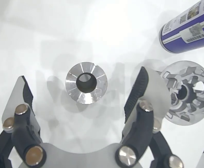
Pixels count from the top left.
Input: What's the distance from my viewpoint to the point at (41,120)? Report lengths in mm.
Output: about 162 mm
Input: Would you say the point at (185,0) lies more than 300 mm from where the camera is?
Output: no
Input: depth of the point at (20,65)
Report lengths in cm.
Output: about 15.1 cm
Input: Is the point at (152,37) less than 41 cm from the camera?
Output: yes
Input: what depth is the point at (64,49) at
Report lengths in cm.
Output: about 15.7 cm
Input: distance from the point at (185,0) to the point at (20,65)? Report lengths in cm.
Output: about 25.1 cm
